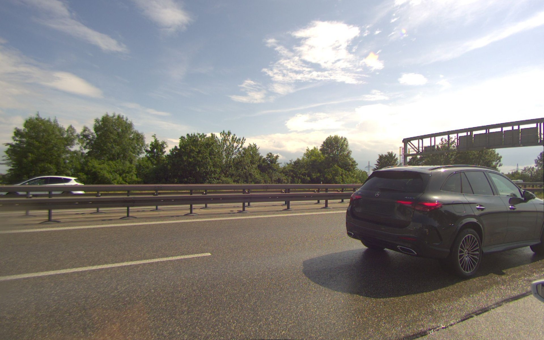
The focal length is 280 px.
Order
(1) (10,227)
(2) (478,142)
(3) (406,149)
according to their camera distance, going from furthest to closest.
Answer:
(3) (406,149), (2) (478,142), (1) (10,227)

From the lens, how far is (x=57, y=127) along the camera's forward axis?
29633 millimetres

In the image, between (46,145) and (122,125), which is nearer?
(46,145)

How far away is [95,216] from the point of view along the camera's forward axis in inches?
343

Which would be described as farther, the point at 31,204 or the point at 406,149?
the point at 406,149

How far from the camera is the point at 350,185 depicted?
177 inches

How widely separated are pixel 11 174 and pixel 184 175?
16654mm

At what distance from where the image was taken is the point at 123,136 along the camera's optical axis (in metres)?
34.3

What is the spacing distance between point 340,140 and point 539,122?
80.7 feet

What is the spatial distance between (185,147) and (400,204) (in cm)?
3104

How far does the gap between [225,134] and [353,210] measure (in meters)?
36.3

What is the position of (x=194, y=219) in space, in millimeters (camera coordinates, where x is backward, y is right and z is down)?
(-8544, -2446, 1390)

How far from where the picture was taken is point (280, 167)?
147ft

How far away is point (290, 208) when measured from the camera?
11301 mm

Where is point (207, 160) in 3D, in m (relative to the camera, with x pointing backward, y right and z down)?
(-33.47, -8.03, -1.37)

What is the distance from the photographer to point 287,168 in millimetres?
44661

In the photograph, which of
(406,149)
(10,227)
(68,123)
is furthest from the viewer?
(406,149)

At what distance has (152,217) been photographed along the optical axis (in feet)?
28.0

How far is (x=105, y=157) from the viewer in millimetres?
32550

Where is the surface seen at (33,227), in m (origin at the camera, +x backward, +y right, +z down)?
(-6.78, -5.86, 1.29)

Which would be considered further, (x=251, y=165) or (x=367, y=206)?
(x=251, y=165)

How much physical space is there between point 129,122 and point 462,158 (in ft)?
206

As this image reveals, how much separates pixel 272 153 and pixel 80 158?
24586 millimetres
